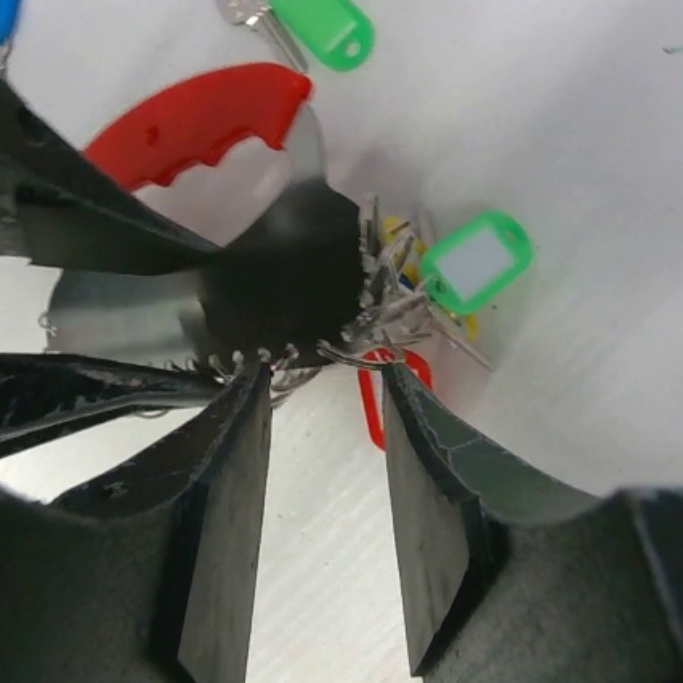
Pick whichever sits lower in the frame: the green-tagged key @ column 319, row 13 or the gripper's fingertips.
the gripper's fingertips
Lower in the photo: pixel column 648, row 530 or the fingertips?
pixel column 648, row 530
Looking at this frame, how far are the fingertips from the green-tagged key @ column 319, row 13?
13.9 centimetres
